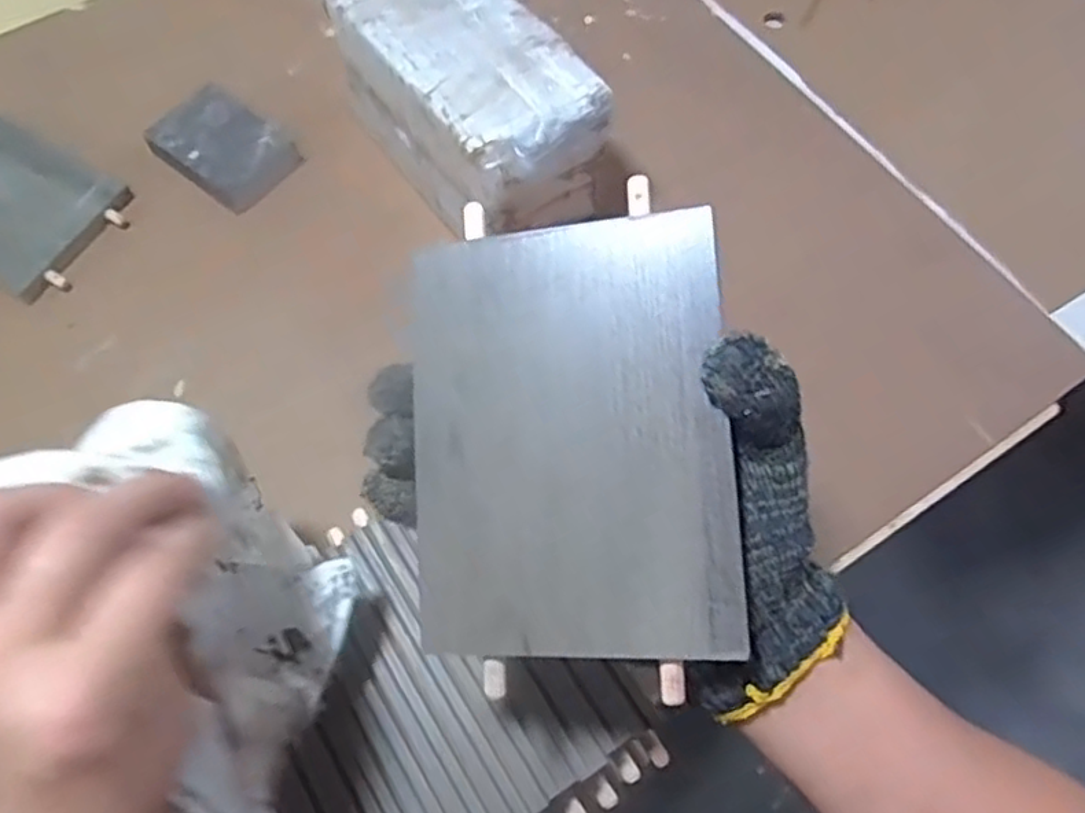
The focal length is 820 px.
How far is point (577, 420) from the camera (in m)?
0.290
